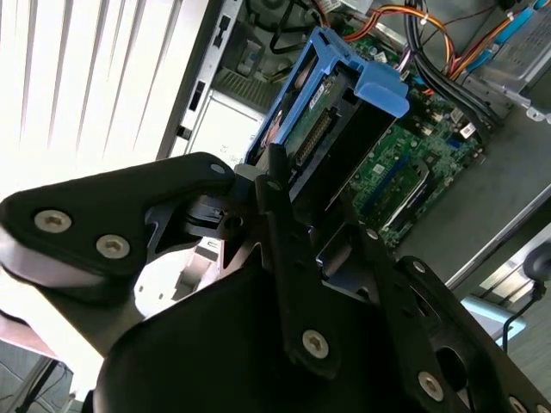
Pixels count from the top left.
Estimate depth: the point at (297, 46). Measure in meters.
0.383 meters
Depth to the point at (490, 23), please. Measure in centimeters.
37.8 centimeters
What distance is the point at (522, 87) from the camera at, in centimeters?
28.4 centimeters
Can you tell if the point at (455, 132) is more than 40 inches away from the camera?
Nope
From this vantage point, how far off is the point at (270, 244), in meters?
0.087 meters
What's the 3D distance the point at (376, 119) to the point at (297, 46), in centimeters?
29.8 centimeters
